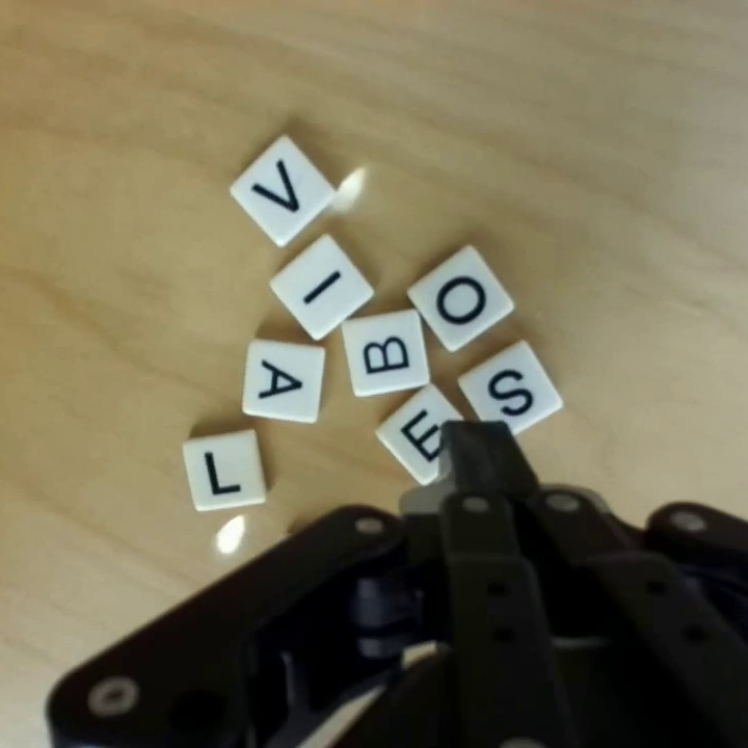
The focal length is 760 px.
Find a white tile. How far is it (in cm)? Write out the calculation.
Location: (459, 297)
Edge pixels: (427, 322), (494, 275)
Size in pixels = √((494 - 427)² + (322 - 275)²) = 82 px
True size ≈ 1.9 cm
Depth = focal length · true size / size in pixels = 760 · 1.9 / 82 = 17.6 cm
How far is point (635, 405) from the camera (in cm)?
18.4
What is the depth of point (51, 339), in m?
0.193
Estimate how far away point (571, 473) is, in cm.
18.8
